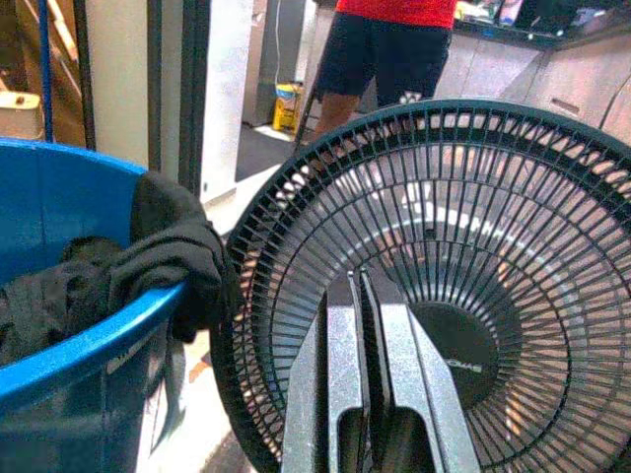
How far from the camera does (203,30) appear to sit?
0.998 meters

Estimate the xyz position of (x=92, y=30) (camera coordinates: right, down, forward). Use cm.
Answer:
(-55.9, -50.6, 100.5)

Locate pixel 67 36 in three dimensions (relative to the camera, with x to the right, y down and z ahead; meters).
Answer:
(-0.701, -0.552, 1.137)

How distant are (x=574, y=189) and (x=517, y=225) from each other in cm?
3.7

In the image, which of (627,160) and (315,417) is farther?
(627,160)

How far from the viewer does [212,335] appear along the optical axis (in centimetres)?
29.6

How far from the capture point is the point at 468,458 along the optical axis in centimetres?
6.4

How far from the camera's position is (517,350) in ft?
0.847

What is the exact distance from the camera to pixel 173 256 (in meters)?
0.214

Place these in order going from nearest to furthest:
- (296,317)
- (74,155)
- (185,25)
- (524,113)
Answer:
(524,113)
(296,317)
(74,155)
(185,25)

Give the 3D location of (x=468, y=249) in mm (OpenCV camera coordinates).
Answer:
(98, 12, 255)

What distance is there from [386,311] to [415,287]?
0.546ft

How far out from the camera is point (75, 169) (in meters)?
0.365

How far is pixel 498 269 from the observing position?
252 mm

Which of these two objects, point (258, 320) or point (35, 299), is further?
point (258, 320)

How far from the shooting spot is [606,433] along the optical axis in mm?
239

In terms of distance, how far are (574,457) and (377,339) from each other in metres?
0.251

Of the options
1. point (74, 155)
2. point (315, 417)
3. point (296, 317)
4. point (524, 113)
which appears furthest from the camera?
point (74, 155)

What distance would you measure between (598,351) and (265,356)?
0.720 feet

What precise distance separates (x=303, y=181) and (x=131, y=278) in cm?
11.6

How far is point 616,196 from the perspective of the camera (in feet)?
0.729

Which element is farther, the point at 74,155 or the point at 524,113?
the point at 74,155

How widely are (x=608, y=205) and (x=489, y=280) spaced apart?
0.077 metres
